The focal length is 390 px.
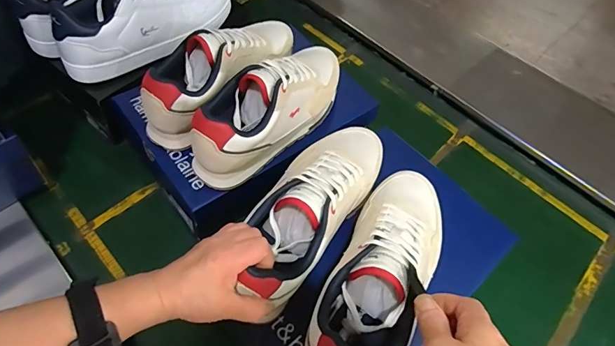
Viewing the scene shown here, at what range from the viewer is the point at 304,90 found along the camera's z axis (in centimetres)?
53.0

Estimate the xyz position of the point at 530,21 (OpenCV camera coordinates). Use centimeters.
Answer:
(122.9, -84.6, 232.1)

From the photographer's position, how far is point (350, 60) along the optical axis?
876 millimetres

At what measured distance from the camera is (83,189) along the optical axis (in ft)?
2.135

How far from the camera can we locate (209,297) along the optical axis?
33.4 cm

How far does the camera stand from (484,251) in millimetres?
532

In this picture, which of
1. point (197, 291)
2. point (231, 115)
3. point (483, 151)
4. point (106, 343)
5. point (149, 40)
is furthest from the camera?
point (483, 151)

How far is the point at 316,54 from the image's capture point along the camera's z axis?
0.598 metres

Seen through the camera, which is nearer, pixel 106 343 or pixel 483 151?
pixel 106 343

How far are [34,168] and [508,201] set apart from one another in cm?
77.9

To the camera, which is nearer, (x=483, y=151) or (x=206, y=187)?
(x=206, y=187)

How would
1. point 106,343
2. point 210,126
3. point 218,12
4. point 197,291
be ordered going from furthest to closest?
1. point 218,12
2. point 210,126
3. point 197,291
4. point 106,343

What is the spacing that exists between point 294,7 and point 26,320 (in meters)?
0.874

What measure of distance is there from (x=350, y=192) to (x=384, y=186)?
68mm

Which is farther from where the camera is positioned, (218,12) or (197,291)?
(218,12)

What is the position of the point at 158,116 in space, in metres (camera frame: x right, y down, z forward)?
(-0.192, -0.072, 0.482)

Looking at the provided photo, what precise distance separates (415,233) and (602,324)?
41.0 centimetres

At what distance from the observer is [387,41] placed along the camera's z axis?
93.7cm

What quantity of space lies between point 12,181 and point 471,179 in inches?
29.60

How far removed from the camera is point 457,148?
784 millimetres

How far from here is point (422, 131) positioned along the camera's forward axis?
79.0cm

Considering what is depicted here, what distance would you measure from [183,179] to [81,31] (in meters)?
0.259

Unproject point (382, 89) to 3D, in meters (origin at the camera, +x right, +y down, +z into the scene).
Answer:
(0.153, -0.173, 0.833)
